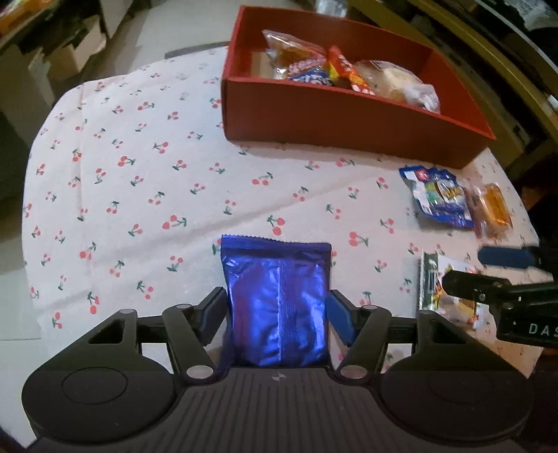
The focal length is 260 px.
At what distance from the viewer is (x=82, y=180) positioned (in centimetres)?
18.6

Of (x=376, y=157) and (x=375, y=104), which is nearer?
(x=375, y=104)

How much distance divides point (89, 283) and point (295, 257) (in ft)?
0.515

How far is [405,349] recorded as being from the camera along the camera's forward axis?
175 mm

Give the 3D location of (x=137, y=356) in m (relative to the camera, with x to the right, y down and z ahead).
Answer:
(-0.041, 0.034, 0.061)

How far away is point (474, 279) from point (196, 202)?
0.674 feet

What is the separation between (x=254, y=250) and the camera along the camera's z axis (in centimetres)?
15.7

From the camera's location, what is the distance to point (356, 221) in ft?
0.691

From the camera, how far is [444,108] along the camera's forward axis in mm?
272

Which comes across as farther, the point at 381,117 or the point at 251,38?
the point at 251,38

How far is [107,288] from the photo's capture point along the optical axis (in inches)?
6.33

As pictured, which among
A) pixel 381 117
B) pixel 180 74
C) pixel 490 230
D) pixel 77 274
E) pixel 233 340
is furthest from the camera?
pixel 180 74

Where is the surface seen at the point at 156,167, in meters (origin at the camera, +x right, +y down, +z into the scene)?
(-0.107, -0.061, 0.202)

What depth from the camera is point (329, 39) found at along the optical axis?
0.270m

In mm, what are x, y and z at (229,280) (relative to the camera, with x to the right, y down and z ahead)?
(-30, 25, 150)

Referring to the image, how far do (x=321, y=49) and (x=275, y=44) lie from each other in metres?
0.053

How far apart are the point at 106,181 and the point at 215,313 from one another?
164mm

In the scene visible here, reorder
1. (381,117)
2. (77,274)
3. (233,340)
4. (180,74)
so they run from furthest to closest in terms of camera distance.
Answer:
1. (180,74)
2. (381,117)
3. (77,274)
4. (233,340)

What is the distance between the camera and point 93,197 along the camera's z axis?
0.183 meters

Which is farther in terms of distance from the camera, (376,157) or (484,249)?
(376,157)

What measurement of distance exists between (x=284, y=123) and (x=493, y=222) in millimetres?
239

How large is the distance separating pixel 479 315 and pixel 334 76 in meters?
0.272

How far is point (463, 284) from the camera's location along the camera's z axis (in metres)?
0.138
